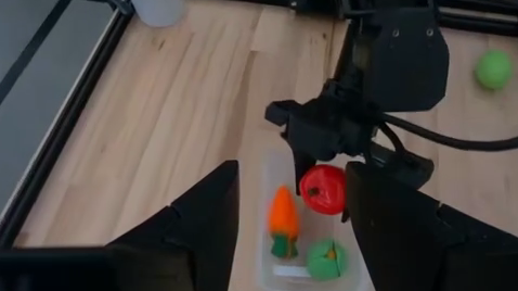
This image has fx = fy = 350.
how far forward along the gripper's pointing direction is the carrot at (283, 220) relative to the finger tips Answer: 0.28 m.
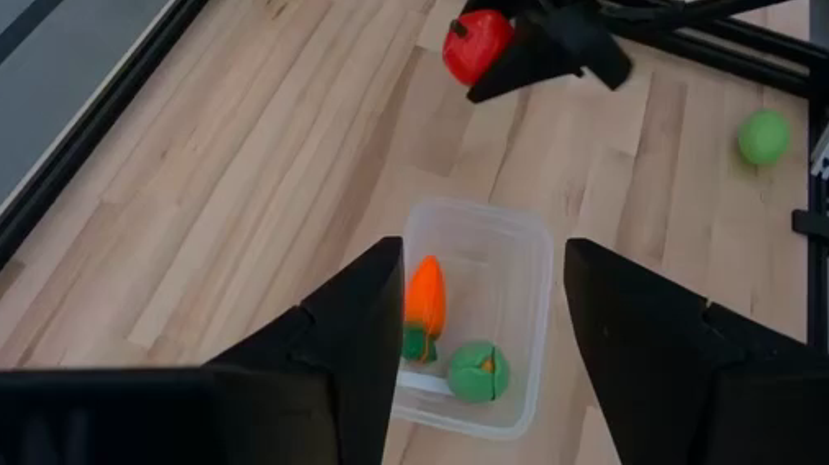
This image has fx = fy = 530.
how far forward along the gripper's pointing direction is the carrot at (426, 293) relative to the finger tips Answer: 0.29 m.
